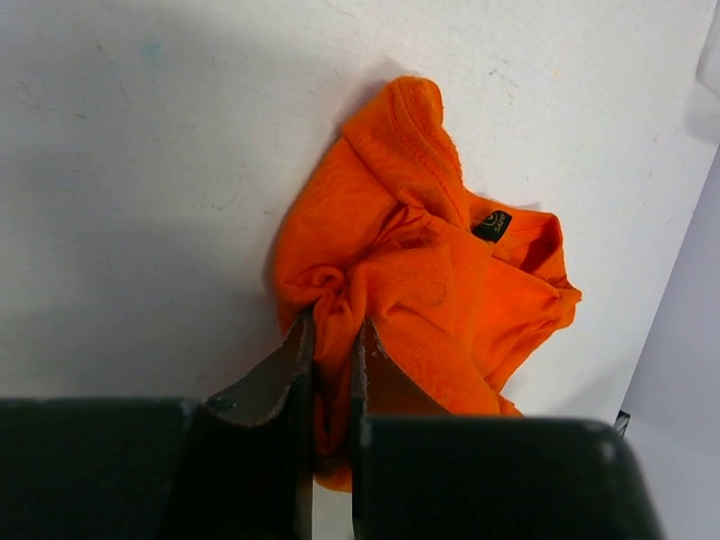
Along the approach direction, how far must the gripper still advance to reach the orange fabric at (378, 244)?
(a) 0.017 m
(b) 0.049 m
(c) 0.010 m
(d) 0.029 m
(d) 0.029 m
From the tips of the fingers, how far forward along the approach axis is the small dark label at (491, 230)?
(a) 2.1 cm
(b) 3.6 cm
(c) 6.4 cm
(c) 6.4 cm
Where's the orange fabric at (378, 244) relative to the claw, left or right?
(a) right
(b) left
(a) right
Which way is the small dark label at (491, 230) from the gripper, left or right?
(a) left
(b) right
(b) right
